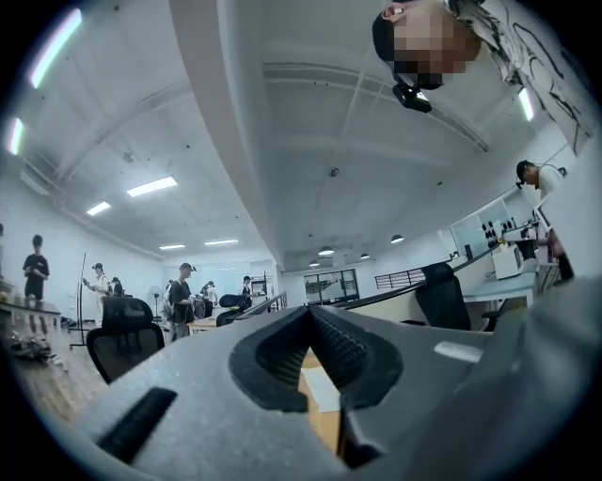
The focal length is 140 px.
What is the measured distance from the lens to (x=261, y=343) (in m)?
0.062

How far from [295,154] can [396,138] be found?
213.6 cm

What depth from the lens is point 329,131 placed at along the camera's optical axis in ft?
7.198

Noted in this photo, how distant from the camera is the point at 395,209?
4.924 meters

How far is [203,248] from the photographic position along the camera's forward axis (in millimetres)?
4978

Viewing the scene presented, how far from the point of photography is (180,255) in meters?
4.610

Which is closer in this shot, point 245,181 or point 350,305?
point 350,305

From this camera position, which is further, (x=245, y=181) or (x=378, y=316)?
(x=245, y=181)

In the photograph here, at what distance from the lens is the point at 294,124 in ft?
6.525

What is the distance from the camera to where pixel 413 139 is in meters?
2.270

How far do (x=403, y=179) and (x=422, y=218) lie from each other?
230.2 cm

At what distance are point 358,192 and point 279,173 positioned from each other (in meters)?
2.303

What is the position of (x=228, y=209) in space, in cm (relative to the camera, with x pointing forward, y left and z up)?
(399.7, 238.4, 87.9)

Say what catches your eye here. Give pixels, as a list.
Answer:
- shirt [324, 387]

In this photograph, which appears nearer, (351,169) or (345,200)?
(351,169)

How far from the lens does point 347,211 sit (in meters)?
4.778

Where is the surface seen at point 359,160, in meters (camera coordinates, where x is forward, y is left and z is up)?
(2.845, -1.205, 1.739)

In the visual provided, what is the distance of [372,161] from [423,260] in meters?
4.657
